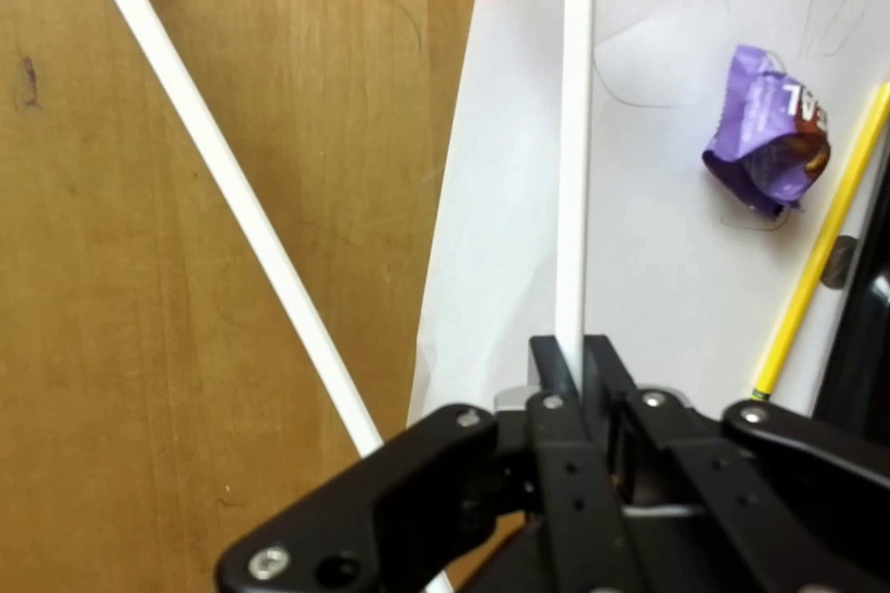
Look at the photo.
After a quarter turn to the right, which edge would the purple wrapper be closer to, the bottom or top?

bottom

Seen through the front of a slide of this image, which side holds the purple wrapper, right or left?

right

